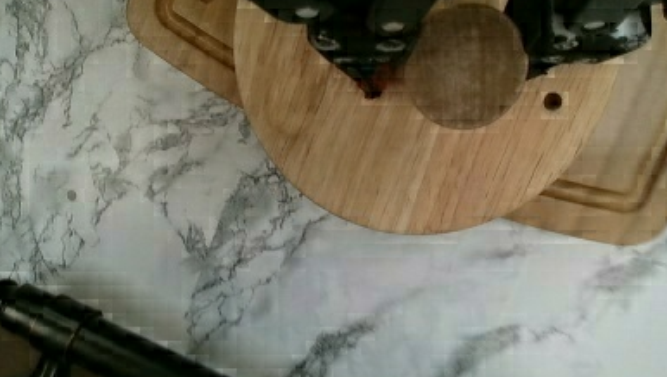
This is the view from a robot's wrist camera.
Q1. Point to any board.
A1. (643, 154)

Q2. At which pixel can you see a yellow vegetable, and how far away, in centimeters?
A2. can't see any yellow vegetable

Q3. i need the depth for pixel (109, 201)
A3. ~31.6 cm

